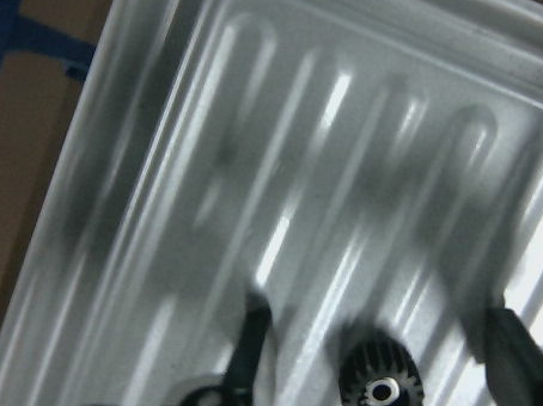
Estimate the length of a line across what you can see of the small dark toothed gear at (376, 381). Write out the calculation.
Actual size ≈ 2.1 cm
Edges: (339, 389), (418, 373)
Size in pixels = √((418 - 339)² + (389 - 373)²) = 81 px
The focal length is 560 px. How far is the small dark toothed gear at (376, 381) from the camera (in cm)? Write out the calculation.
Depth = focal length · actual size / size in pixels = 560 · 2.1 / 81 = 14.5 cm
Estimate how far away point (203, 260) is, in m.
0.147
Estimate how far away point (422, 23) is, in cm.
13.5
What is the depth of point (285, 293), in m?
0.149
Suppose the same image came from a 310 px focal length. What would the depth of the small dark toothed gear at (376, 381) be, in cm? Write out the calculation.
Depth = focal length · actual size / size in pixels = 310 · 2.1 / 81 = 8.0 cm
